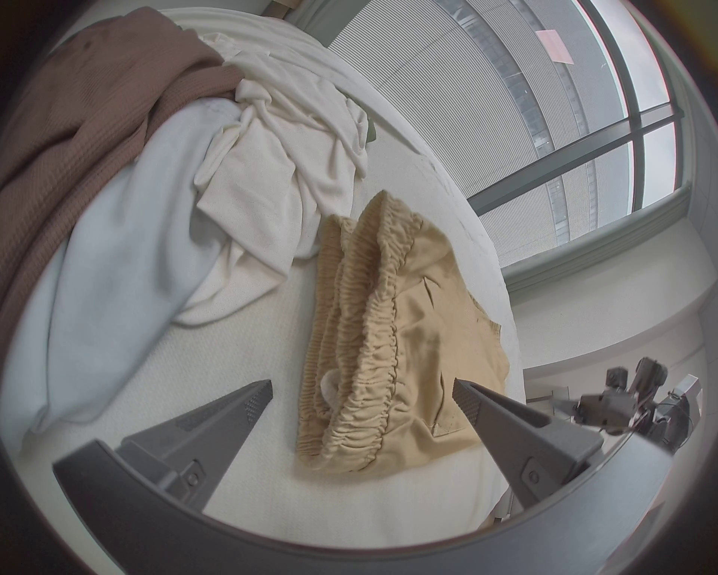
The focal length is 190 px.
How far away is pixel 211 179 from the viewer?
2.84 inches

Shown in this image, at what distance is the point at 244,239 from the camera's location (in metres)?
0.09

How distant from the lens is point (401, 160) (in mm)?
350

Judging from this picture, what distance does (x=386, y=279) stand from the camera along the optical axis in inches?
3.50

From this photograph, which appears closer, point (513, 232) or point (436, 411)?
point (436, 411)

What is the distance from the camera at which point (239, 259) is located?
90mm

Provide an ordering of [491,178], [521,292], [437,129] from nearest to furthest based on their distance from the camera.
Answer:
[437,129]
[491,178]
[521,292]

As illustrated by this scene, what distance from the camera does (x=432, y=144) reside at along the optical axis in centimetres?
95.9

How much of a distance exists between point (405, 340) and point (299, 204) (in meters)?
0.10

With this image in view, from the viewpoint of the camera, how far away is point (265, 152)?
0.09 m

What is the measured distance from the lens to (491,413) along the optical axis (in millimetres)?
61

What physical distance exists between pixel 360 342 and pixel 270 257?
64mm

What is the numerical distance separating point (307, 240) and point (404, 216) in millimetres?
64

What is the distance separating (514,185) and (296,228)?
152.4cm

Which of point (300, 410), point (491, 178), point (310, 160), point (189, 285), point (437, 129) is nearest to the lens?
point (189, 285)

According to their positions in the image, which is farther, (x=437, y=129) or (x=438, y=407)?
(x=437, y=129)

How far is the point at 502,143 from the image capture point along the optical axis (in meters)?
0.85

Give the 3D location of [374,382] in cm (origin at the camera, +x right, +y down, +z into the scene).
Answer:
(0.7, 4.2, 8.0)

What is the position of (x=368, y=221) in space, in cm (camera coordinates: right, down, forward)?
(0.5, -3.5, 9.8)

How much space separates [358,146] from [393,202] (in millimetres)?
134

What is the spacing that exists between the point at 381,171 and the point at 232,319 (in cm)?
27.9

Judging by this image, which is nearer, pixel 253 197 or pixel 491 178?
pixel 253 197

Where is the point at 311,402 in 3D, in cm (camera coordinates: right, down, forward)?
(-2.6, 6.1, 9.2)
